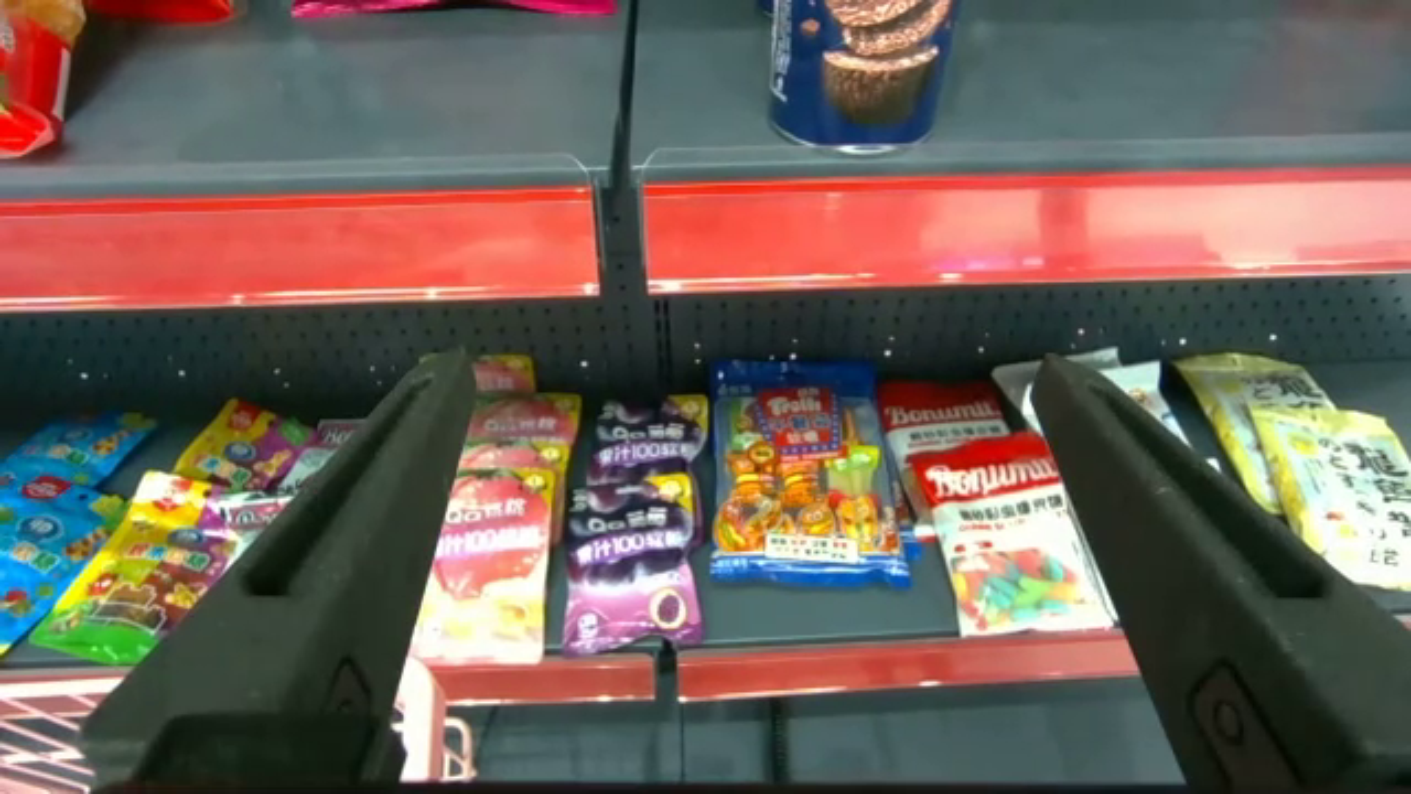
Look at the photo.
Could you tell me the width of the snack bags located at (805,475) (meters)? 0.160 m
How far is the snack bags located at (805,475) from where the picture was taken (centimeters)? 63.1 cm
